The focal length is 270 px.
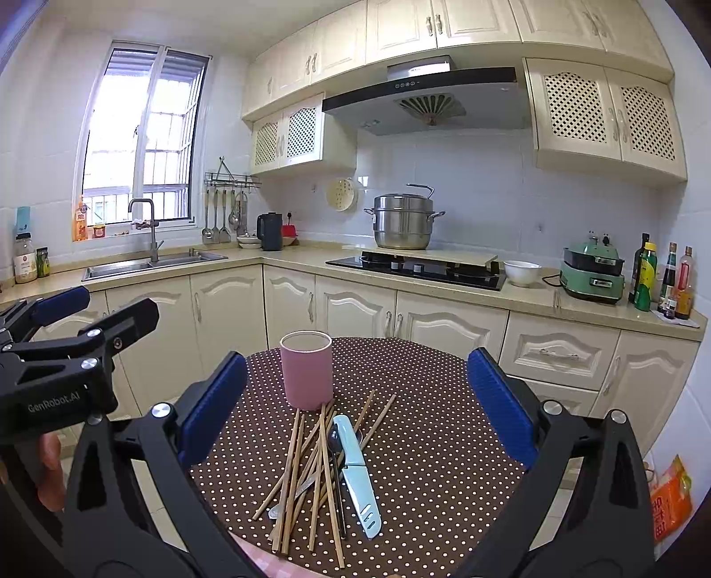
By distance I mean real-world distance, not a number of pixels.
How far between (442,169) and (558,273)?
82.0 cm

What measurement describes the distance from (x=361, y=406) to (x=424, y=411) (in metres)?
0.103

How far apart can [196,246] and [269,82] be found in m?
1.240

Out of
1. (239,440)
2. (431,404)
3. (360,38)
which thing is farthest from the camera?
(360,38)

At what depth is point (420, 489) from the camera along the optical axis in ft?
0.791

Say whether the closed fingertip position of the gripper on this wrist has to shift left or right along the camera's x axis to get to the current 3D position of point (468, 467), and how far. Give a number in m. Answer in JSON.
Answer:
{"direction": "right", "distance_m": 0.142}

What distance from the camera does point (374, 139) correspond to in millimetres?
1586

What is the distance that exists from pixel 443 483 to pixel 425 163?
4.915ft

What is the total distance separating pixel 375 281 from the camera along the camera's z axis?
103.6cm

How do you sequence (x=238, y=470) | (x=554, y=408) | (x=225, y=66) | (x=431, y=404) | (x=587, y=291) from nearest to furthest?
(x=554, y=408) < (x=238, y=470) < (x=431, y=404) < (x=587, y=291) < (x=225, y=66)

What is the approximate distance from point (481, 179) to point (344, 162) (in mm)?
819

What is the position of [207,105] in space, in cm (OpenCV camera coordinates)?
(-108.1, -122.0, 148.5)

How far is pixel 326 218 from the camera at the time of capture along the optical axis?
1.904 metres

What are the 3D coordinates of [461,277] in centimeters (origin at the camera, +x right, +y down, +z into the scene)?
(41.2, 1.2, 103.7)

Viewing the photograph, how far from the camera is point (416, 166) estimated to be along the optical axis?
57.53 inches

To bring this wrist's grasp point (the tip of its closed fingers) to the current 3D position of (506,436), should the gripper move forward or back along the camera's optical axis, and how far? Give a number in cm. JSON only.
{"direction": "back", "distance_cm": 5.4}

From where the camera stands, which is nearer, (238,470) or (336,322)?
(238,470)

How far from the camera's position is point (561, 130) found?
73.1 cm

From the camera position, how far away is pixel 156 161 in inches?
54.01

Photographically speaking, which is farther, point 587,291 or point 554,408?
point 587,291

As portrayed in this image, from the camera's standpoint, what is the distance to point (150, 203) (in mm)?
1190

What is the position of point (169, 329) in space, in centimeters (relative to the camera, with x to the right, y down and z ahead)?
(-85.8, 25.5, 102.5)

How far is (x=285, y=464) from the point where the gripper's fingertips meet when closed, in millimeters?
255

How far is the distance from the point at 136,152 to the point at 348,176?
1.466 metres

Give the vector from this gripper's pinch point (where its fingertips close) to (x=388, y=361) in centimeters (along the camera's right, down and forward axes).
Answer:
(6.6, 14.9, 43.5)

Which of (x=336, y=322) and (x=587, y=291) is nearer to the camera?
(x=587, y=291)

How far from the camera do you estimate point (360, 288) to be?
108.7cm
